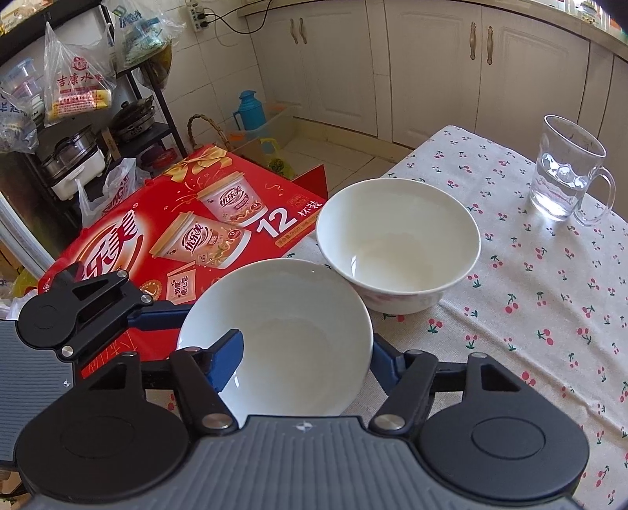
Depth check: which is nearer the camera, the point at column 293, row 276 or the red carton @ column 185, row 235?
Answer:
the point at column 293, row 276
